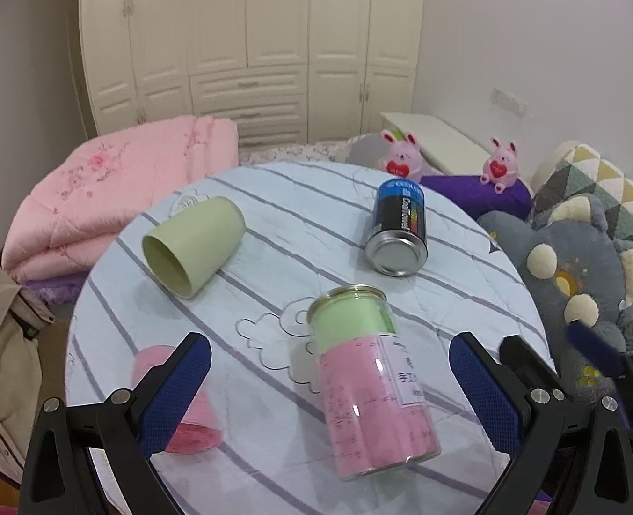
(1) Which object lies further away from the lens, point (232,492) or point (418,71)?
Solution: point (418,71)
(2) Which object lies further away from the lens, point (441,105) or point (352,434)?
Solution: point (441,105)
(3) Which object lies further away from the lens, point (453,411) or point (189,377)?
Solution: point (453,411)
